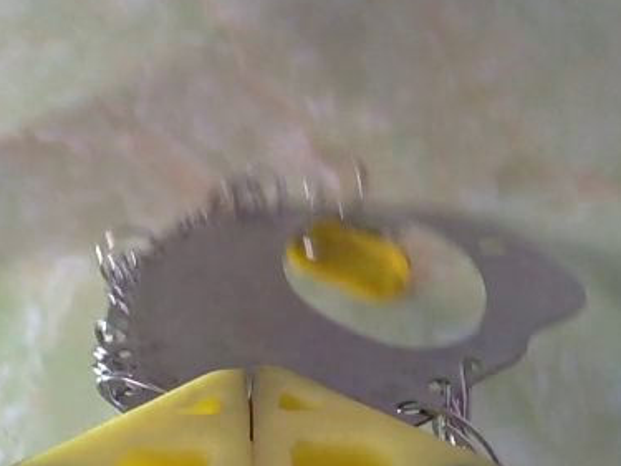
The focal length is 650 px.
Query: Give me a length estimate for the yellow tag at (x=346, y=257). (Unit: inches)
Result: 1.7 inches.
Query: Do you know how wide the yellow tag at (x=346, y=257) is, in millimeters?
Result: 24 millimeters.
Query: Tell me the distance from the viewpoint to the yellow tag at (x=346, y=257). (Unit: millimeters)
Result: 246 millimeters.
